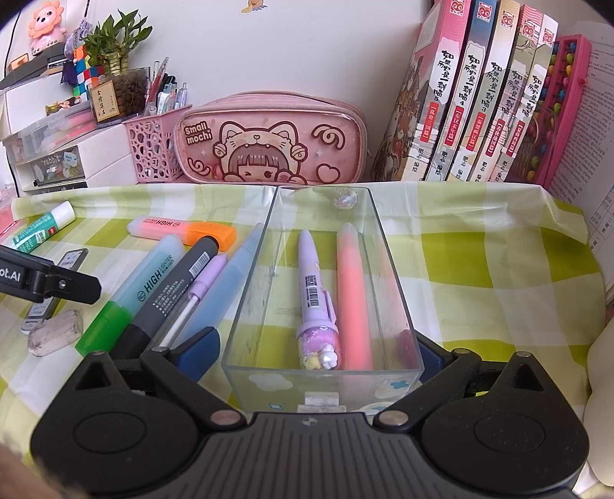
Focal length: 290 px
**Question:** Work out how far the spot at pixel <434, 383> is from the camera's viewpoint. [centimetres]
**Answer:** 7cm.

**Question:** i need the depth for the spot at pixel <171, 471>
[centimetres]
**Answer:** 4cm.

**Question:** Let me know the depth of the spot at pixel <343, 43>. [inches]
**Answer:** 11in.

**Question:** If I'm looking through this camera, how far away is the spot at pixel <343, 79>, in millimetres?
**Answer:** 302mm.

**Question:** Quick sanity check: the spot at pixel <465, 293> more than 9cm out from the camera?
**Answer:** Yes.

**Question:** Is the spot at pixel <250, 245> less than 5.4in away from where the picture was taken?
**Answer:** No.

